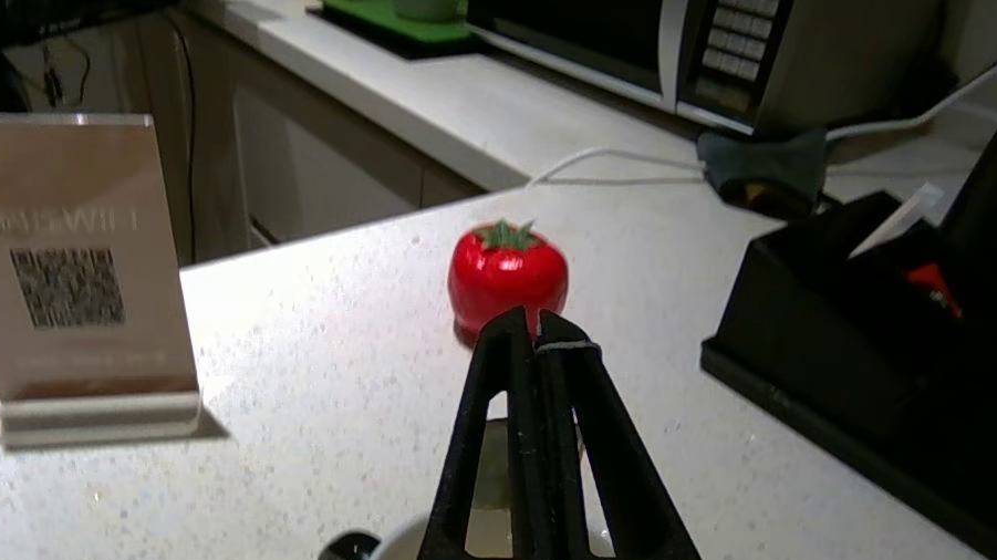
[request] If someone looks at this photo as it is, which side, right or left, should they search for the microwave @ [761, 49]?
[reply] right
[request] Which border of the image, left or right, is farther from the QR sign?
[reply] right
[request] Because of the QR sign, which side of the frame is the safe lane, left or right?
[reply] right
